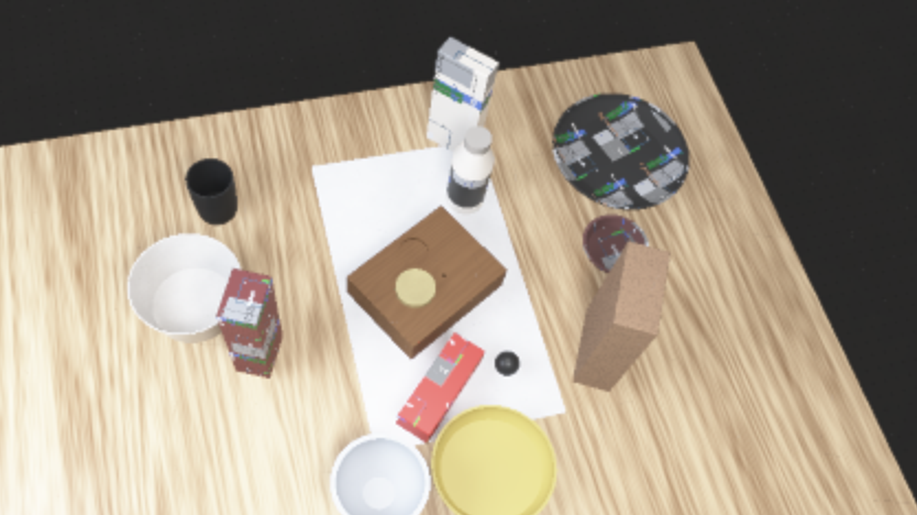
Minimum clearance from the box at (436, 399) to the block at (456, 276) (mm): 14
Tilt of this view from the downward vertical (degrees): 29
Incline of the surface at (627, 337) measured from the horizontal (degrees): 89
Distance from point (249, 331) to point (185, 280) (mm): 191
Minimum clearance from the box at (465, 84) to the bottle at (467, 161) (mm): 31
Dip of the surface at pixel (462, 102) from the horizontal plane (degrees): 90
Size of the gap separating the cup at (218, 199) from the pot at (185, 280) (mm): 43
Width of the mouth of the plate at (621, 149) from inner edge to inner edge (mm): 168
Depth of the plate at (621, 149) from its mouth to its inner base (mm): 16
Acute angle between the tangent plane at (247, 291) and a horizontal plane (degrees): 0
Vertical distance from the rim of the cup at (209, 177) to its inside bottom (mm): 62
